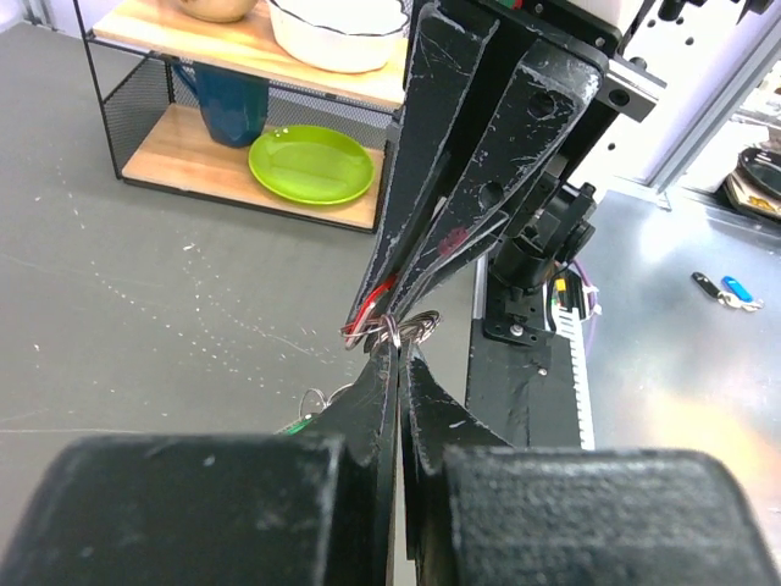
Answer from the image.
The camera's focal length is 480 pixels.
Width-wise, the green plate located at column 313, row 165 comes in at 150 mm.
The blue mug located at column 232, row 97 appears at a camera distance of 533 mm.
